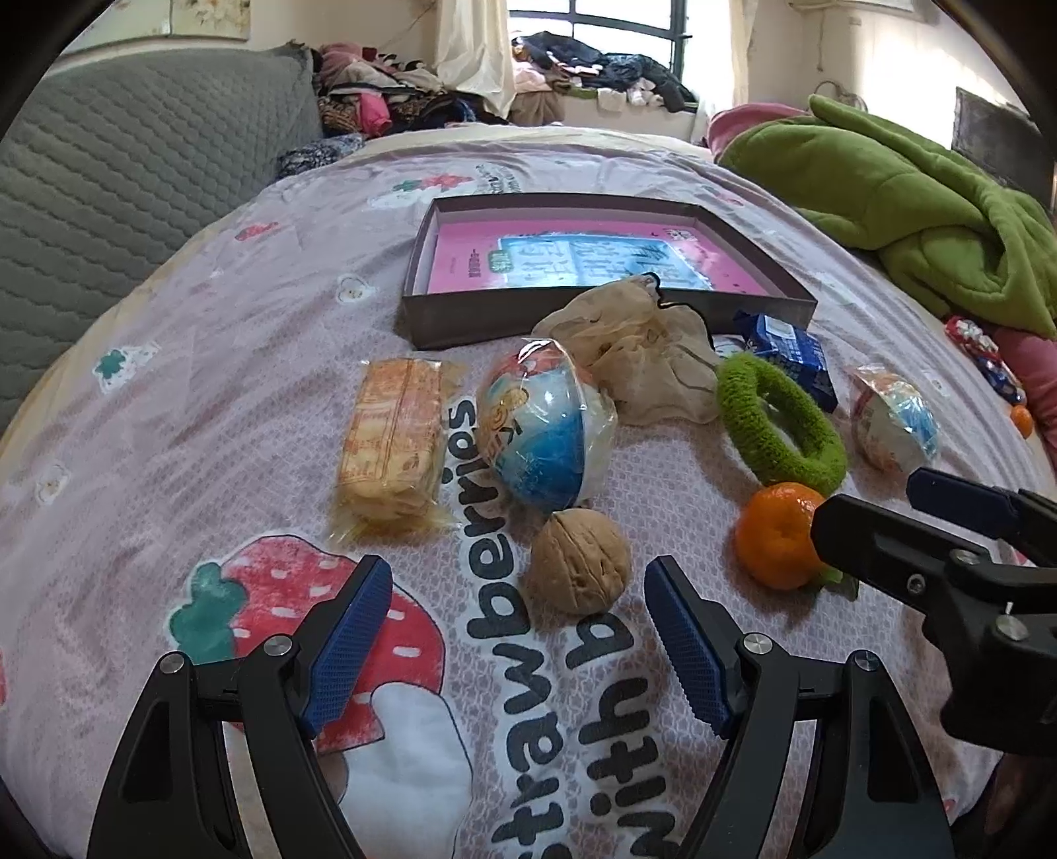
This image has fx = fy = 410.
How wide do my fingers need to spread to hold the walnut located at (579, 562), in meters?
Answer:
0.032 meters
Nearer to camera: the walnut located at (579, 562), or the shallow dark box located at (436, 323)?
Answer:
the walnut
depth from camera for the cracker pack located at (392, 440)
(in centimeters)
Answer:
15.1 centimeters
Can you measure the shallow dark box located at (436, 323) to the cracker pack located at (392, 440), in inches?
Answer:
4.1 inches
